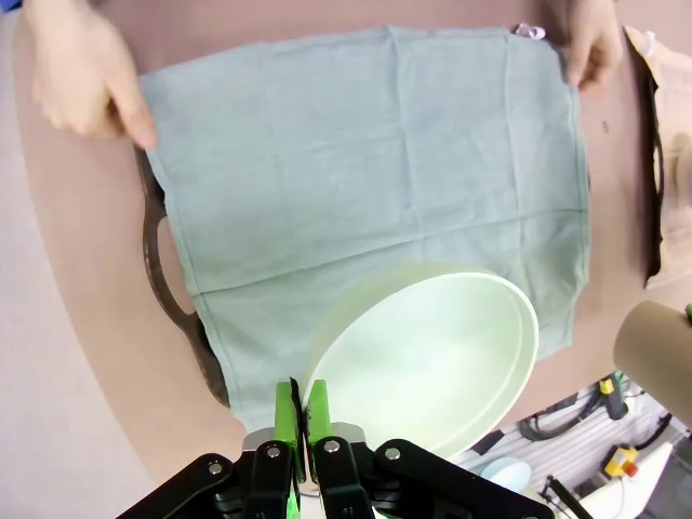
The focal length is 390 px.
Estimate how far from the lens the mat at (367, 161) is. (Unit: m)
approx. 0.324 meters
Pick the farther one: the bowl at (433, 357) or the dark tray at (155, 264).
the dark tray
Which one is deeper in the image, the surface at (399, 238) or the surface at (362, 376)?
the surface at (399, 238)
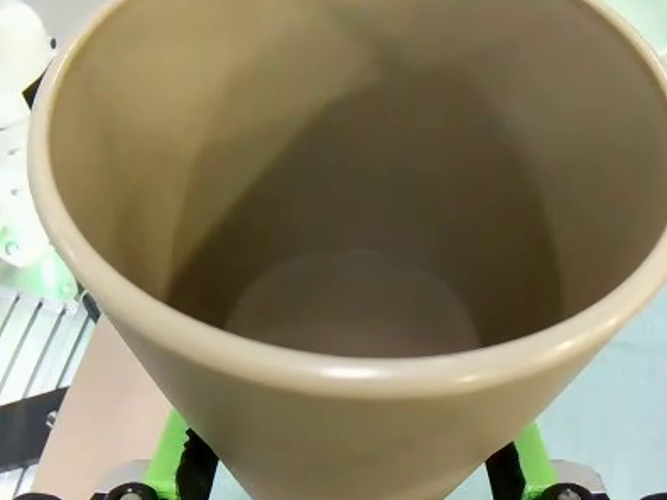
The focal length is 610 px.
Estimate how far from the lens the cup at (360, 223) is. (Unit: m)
approx. 0.153 meters
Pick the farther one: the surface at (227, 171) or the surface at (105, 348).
the surface at (105, 348)
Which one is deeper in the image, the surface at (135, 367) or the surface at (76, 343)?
the surface at (76, 343)
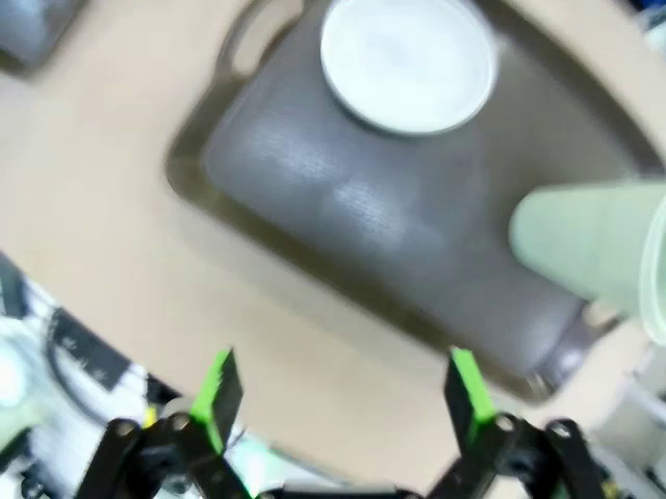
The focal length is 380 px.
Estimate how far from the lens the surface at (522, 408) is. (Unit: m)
approx. 0.320 meters
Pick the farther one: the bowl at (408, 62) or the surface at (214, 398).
the bowl at (408, 62)
